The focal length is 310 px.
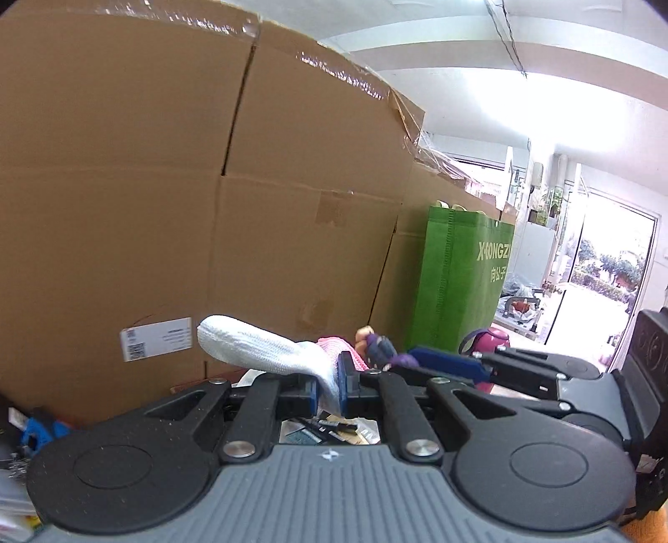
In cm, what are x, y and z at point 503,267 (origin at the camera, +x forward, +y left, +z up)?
(64.9, -40.3, 3.7)

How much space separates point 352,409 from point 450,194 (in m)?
0.656

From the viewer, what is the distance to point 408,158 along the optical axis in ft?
1.585

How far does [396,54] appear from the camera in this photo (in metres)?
1.384

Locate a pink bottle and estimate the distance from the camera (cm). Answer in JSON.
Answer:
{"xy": [489, 338], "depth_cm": 43.3}

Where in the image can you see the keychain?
[378,349]

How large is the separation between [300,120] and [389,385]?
12.05 inches

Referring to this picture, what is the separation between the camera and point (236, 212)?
0.984 ft

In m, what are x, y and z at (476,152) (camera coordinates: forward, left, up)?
(2.880, -1.572, 1.409)

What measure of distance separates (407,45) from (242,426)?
1.785 meters

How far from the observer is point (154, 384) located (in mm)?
297

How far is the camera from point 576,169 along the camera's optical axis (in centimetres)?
206.4

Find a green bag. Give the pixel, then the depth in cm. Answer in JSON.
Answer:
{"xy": [464, 280], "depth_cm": 50.8}

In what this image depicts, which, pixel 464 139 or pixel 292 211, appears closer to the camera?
pixel 292 211

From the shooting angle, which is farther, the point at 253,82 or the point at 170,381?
the point at 170,381

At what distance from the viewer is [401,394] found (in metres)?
0.083

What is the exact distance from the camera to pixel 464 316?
512 millimetres

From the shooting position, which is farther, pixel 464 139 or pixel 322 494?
pixel 464 139

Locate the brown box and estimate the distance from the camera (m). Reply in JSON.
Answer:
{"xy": [292, 257], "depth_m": 0.382}

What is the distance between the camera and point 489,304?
619 millimetres

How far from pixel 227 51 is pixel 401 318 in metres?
0.593
